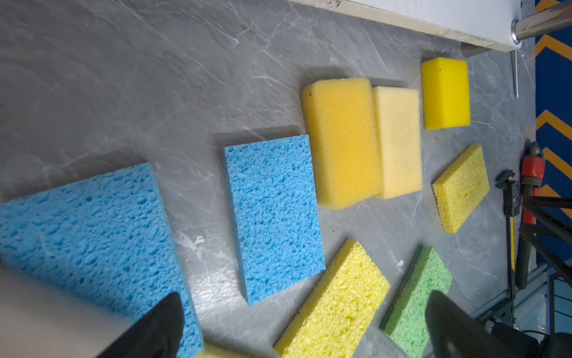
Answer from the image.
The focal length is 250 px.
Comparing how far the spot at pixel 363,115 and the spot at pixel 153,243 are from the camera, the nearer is the spot at pixel 153,243.
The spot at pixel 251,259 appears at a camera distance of 0.21 metres.
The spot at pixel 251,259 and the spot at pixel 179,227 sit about 0.06 metres from each other.
